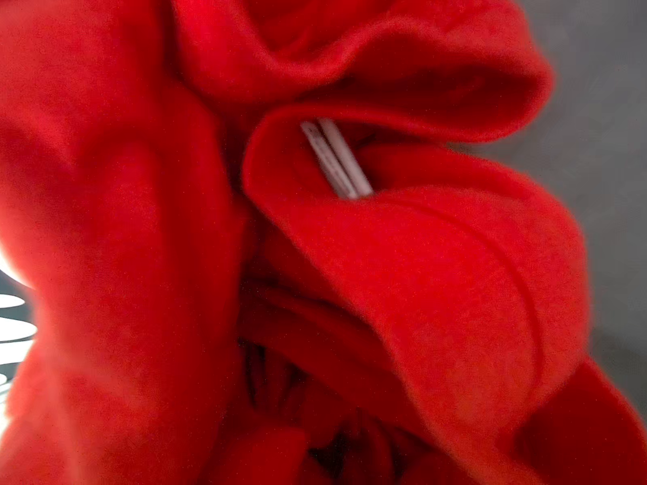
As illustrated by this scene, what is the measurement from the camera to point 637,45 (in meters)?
0.05

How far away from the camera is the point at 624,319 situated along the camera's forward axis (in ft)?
0.20

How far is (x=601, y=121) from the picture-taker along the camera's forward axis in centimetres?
5.6

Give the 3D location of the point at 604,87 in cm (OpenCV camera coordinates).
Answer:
(5.7, -2.9, 5.4)

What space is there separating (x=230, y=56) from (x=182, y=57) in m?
0.01

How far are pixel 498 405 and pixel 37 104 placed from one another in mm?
100

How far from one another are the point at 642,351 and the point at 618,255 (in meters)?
0.02

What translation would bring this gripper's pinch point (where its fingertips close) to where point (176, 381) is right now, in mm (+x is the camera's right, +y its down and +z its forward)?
(-32, -23, -36)

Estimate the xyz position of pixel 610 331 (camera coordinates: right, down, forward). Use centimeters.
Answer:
(6.8, 2.0, 6.3)

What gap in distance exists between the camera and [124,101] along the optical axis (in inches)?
2.06

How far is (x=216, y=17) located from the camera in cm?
5.0

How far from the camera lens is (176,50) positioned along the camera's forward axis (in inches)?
2.22

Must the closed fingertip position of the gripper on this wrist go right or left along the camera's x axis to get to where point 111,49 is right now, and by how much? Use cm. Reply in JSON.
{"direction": "left", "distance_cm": 3.9}

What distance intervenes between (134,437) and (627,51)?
120mm

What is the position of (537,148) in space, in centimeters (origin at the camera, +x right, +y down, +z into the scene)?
(5.1, -2.1, 6.4)

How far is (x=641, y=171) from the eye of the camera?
54mm

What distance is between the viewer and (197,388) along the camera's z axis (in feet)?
0.20

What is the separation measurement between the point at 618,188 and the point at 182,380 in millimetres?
101

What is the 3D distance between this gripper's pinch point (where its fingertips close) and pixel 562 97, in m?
0.10

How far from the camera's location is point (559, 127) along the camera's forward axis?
0.198 feet

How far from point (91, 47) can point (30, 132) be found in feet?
0.06
